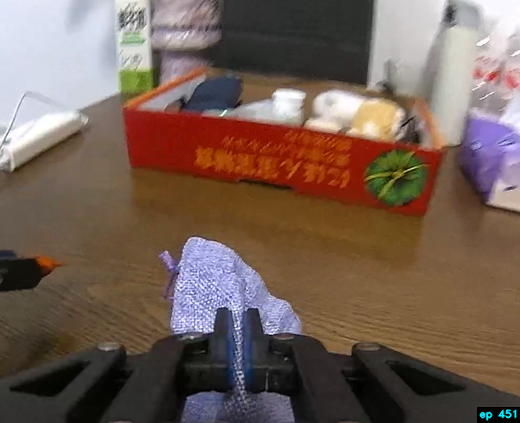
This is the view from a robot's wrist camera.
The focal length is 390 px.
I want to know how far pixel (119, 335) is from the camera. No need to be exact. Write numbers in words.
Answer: Twenty-two centimetres
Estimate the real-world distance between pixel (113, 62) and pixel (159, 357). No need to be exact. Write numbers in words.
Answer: Ninety centimetres
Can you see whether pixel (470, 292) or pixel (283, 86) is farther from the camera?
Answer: Pixel (283, 86)
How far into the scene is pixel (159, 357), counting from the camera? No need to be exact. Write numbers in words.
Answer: Eight centimetres
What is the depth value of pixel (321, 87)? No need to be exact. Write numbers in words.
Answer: Fifty-four centimetres
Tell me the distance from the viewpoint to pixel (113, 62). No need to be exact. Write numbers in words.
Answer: Eighty-three centimetres
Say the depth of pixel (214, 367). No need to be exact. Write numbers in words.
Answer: Nine centimetres
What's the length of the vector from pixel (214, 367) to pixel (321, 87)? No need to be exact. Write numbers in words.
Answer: Fifty-one centimetres
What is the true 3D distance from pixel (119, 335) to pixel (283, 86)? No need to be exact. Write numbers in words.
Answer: Forty-four centimetres
